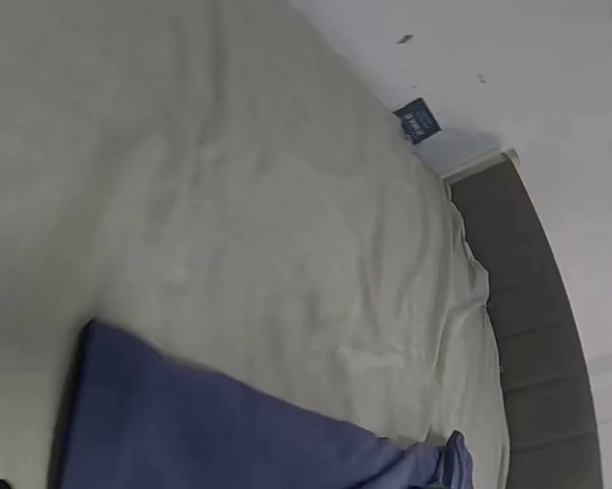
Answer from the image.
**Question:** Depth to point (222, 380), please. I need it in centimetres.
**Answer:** Approximately 24.6 cm.

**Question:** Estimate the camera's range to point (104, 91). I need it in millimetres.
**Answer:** Approximately 257 mm.

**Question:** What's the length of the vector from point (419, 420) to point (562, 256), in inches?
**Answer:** Approximately 87.1 in.

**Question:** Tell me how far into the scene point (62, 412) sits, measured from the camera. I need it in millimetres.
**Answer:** Approximately 154 mm.

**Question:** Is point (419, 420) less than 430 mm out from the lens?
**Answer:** No.

